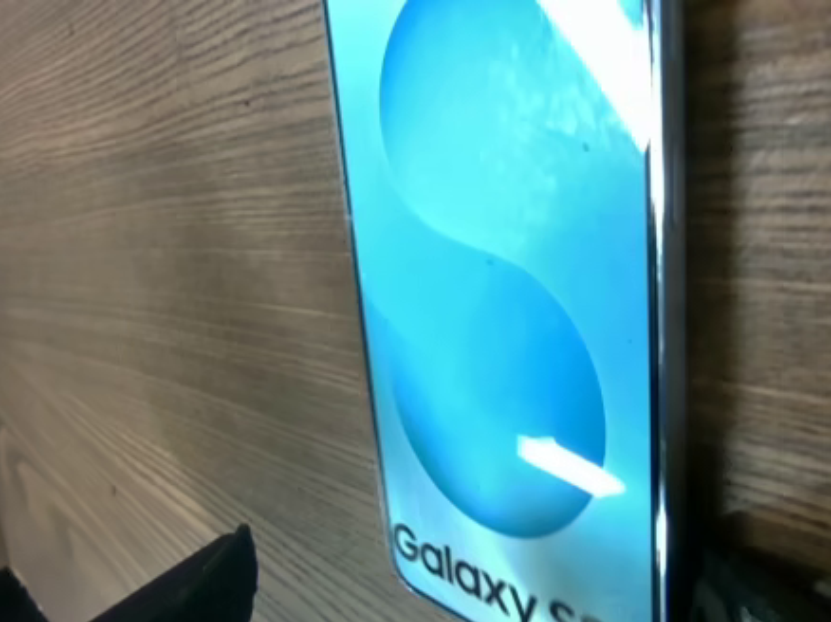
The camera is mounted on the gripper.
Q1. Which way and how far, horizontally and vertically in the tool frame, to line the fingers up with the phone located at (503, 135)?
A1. Right by 0.2 inches, up by 2.4 inches.

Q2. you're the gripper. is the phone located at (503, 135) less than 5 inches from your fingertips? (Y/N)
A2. Y.

